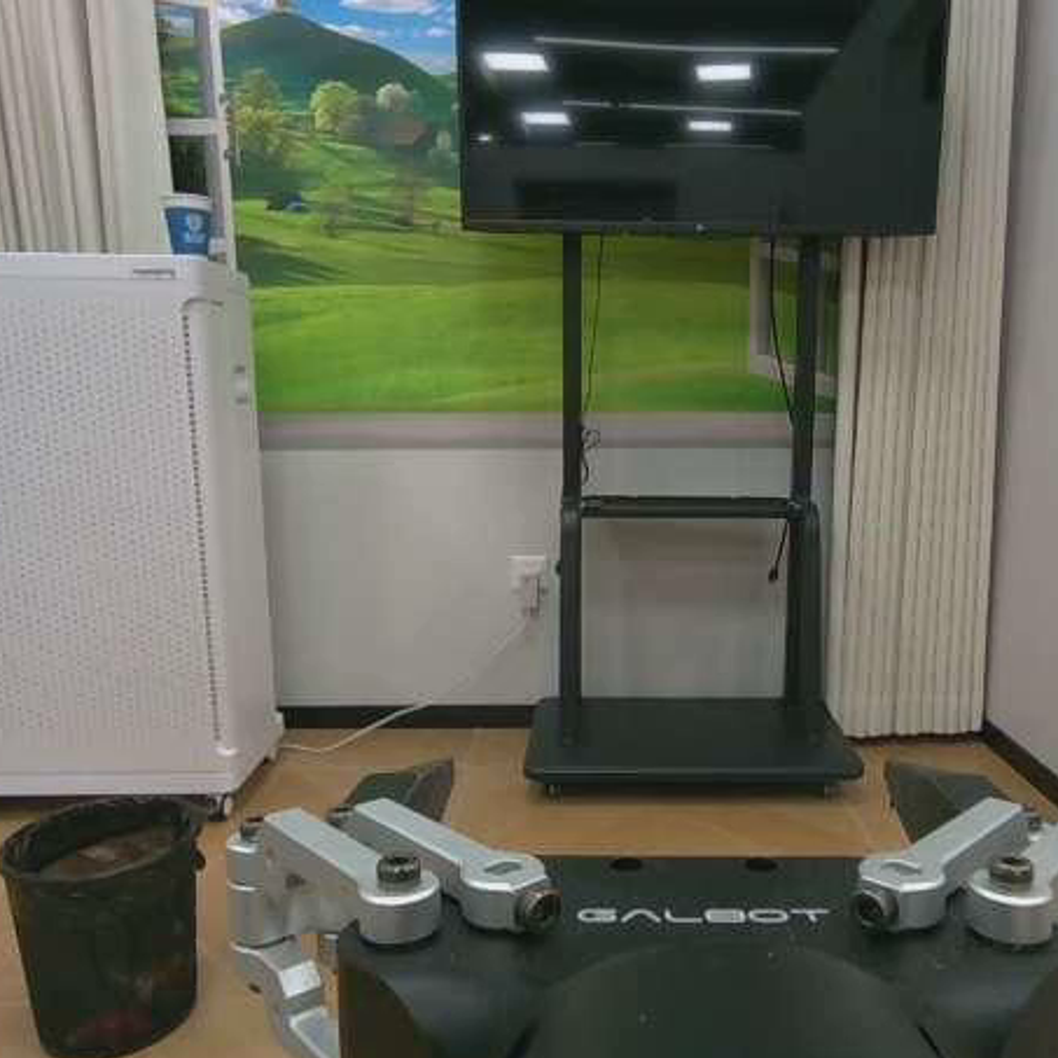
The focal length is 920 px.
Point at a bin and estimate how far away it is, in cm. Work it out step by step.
Location: (101, 923)
Edges: (87, 803), (146, 1046)
Size in the image = √((146 − 87)² + (1046 − 803)²) = 250 px
Real size ≈ 32.2 cm
Distance = focal length × real size ÷ size in the image = 920 × 32.2 ÷ 250 = 118.5 cm
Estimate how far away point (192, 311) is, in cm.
158.5
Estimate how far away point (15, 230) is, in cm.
184.4
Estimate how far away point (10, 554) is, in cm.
163.5
